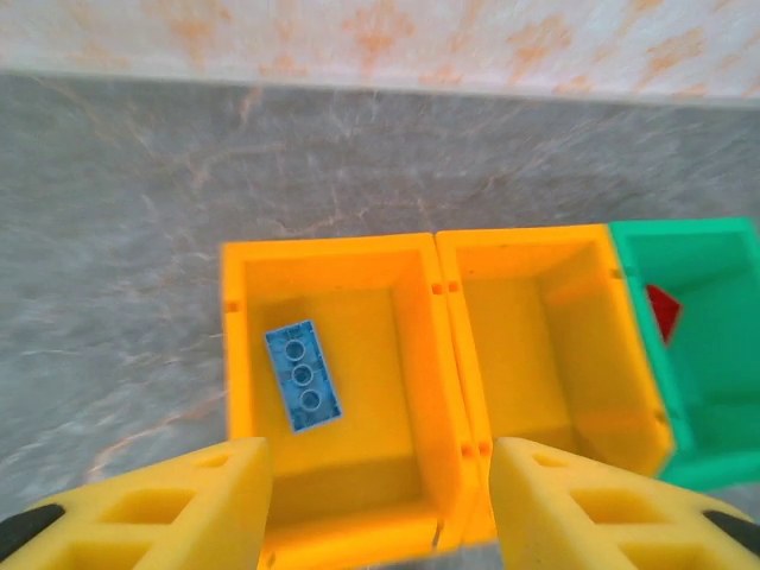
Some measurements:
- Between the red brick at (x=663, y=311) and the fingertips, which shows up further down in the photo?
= the fingertips
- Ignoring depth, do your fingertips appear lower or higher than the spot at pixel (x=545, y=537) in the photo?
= higher
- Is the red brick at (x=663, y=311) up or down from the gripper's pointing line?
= down
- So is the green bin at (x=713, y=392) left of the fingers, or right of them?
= right
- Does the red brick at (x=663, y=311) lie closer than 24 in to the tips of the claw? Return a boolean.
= true
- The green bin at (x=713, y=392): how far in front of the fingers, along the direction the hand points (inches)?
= 8.7
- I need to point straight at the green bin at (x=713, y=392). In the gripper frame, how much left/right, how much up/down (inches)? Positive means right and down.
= [10.2, 6.2]
